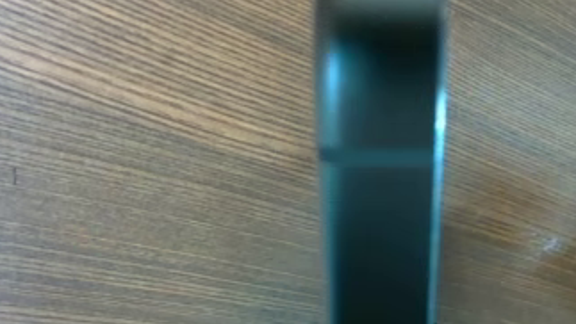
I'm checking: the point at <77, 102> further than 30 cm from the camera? No
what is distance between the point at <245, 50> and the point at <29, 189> 9.9 cm or so.
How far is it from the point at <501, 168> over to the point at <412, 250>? I'd say 27.2 cm.
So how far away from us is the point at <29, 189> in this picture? That's 24.2 cm.
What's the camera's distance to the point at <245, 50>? Roughly 25.0 cm from the viewpoint.
